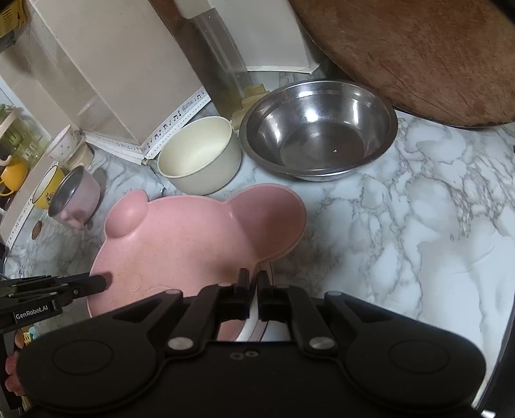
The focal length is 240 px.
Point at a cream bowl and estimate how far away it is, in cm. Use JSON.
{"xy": [201, 156], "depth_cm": 35.1}
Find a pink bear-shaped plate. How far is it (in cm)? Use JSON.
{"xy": [180, 244], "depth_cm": 24.4}
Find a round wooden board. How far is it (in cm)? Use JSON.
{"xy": [412, 55], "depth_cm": 19.2}
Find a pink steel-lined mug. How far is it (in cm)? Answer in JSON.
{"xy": [76, 196], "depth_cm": 34.3}
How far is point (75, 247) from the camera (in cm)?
37.5
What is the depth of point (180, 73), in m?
0.305
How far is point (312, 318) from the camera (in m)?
0.071
